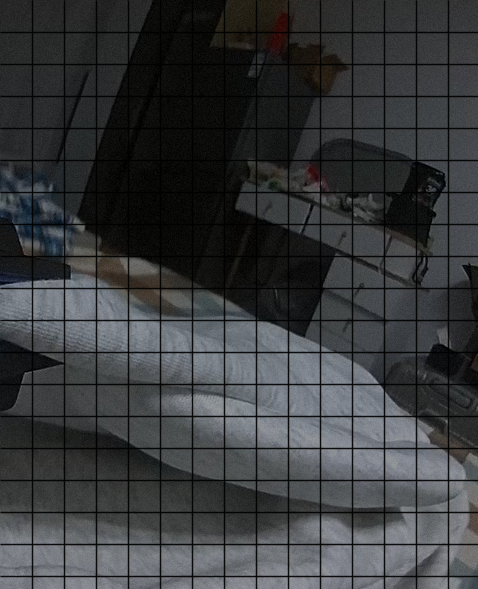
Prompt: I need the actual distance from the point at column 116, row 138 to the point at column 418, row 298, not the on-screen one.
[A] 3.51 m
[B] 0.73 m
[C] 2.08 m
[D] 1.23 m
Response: C

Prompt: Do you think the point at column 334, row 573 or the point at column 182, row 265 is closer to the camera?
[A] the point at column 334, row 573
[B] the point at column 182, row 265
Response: A

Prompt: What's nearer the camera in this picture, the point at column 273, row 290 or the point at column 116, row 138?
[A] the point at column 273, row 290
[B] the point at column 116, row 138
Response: A

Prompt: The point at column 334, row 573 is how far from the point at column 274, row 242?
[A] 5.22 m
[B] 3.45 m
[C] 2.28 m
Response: C

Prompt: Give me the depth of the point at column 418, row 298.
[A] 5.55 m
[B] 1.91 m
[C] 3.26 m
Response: B

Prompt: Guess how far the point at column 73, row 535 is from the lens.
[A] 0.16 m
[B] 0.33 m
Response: A

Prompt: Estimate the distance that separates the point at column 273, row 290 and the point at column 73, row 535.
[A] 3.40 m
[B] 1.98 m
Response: B

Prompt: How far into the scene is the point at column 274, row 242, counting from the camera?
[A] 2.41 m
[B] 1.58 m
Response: A

